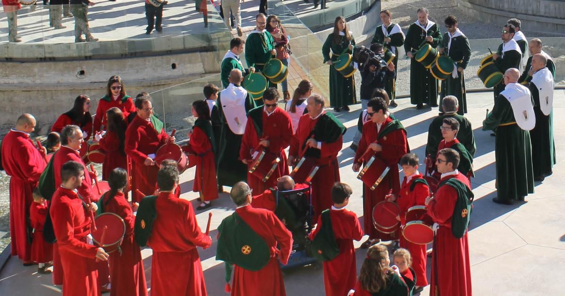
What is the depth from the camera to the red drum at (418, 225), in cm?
661.7
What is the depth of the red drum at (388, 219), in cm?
705.5
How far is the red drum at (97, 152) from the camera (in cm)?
943.0
